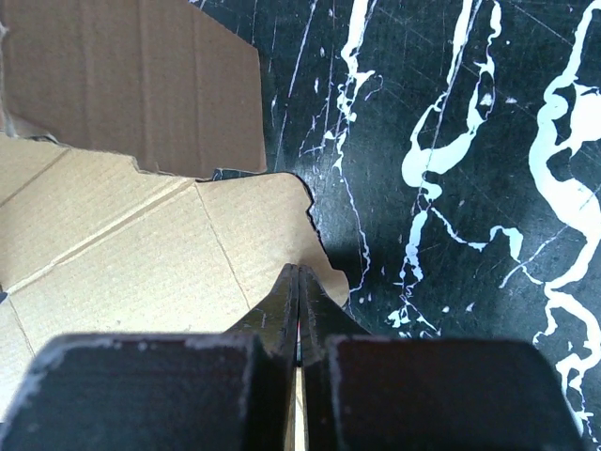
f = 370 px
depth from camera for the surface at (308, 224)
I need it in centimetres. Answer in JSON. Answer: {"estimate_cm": 15.0}
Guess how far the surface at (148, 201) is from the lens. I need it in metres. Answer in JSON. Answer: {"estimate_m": 0.177}
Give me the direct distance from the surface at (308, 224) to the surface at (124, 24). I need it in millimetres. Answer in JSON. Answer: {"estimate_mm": 90}
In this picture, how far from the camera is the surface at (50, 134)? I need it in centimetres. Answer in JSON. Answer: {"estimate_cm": 7.7}
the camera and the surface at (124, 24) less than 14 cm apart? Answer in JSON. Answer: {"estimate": true}
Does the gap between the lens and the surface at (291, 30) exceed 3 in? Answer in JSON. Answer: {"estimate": true}
